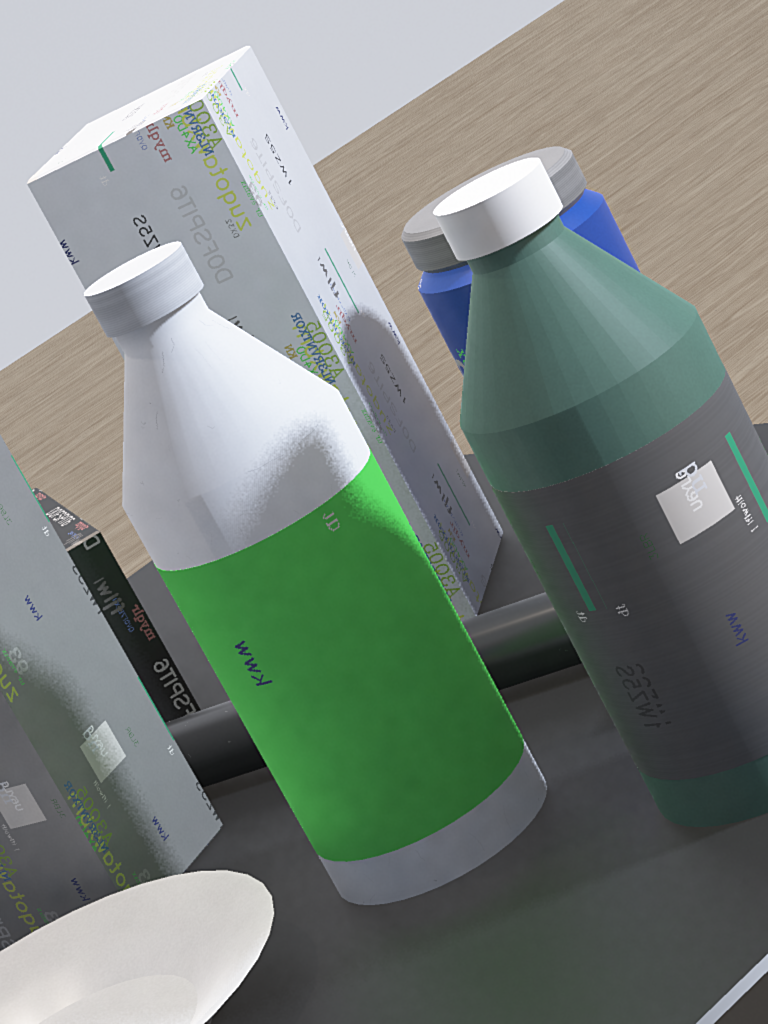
> How much distance lies between the bottle at (310, 595) and the spot at pixel (518, 671), point to point (mm)? No need to be exact.
139 mm
> How far off is the bottle at (310, 595) from whoever took this picture (mm)? No need to be exact.
759 mm
> Now find how far the spot at pixel (493, 768) is from the spot at pixel (477, 317). Report lengths in mm. No need to be exact.
141 mm
> Identify whichever of the spot at pixel (50, 408) and the spot at pixel (353, 790) lies farther from the camera.
the spot at pixel (50, 408)
> How far back from the lens is the spot at pixel (606, 535) (mm)? No need to be exact.
705 mm
> Camera-to-spot at pixel (477, 317) range (mm)? No need to be exact.
713 mm
